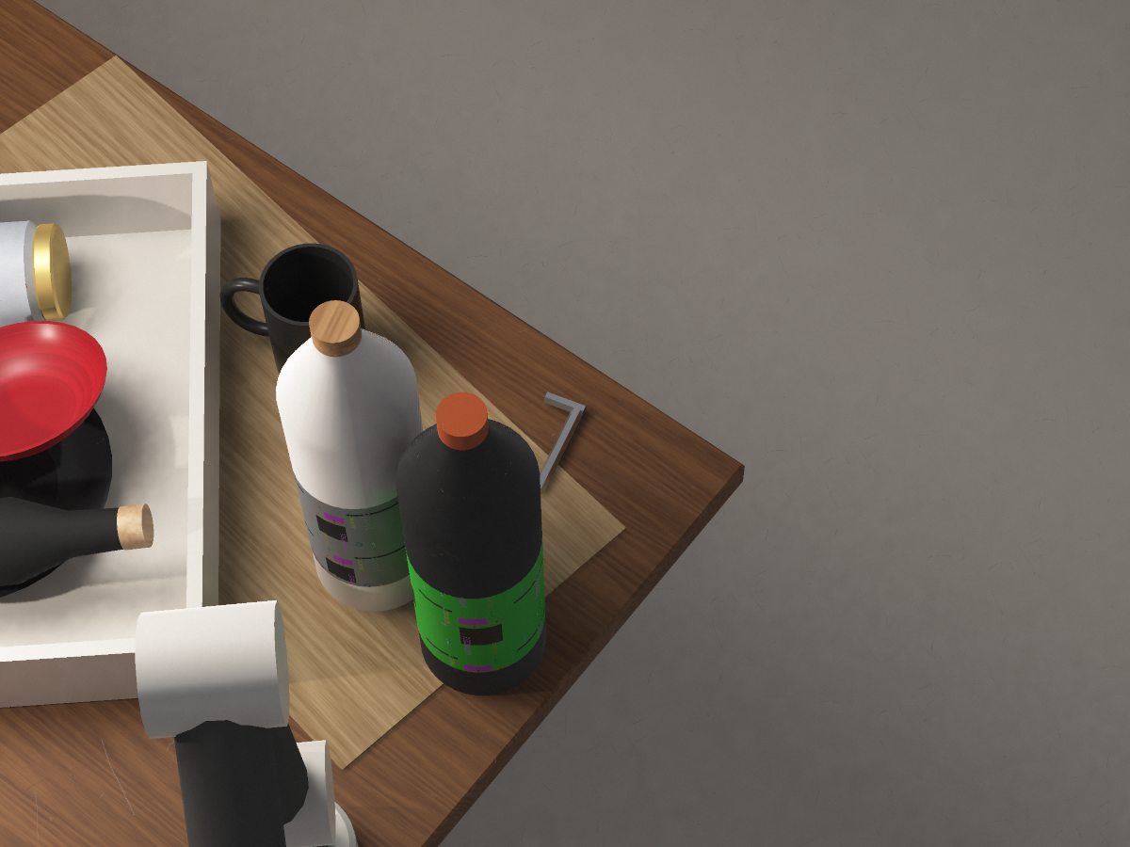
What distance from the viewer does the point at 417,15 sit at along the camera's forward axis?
2.942 meters

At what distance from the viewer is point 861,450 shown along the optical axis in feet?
8.567

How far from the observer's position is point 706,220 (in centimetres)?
277.5

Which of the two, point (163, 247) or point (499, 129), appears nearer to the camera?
point (163, 247)

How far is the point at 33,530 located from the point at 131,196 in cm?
31.0

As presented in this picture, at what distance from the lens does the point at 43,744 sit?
153.4cm

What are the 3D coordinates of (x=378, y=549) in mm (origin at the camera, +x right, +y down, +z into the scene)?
(-125, 84, 1498)

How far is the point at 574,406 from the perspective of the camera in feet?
5.421

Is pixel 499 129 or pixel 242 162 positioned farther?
pixel 499 129

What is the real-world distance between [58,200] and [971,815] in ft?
4.000

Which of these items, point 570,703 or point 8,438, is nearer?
point 8,438

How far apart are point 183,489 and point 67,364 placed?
122 mm

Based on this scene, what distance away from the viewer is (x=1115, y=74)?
288.3cm

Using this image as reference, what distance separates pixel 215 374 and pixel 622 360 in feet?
3.529

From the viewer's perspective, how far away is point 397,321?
170.0 centimetres

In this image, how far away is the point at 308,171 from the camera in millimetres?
2818

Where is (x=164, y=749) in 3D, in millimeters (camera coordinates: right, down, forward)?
(-274, 223, 1532)
